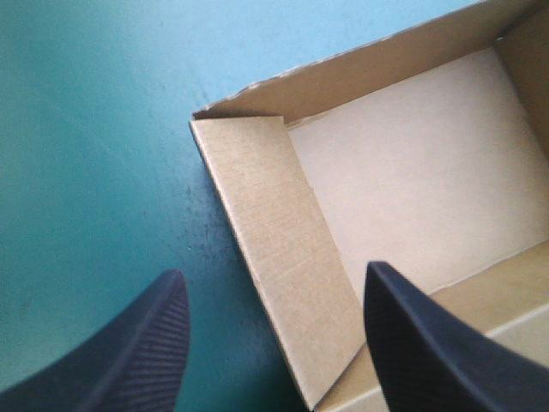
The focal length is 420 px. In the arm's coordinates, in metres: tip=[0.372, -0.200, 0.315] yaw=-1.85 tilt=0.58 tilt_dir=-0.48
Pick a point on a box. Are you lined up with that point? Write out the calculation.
Box: pixel (397, 150)
Spot straight below the gripper: (237, 282)
Error right in the image ≈ 0.142 m
Error up in the image ≈ 0.110 m
Image right, in the arm's axes = (cos(yaw), sin(yaw)) = (cos(-1.85), sin(-1.85)) = (-0.276, -0.961)
Image up, in the arm's axes = (-sin(yaw), cos(yaw)) = (0.961, -0.276)
Move = error right · image right + error up · image up = 0.142 · (-0.276, -0.961) + 0.110 · (0.961, -0.276) = (0.067, -0.167) m
Goal = tip + move = (0.372, -0.200) + (0.067, -0.167) = (0.439, -0.367) m
Distance to move = √(0.067² + (-0.167)²) = 0.180 m
Lined up (within 0.02 m)? 0.180 ≥ 0.02, so no
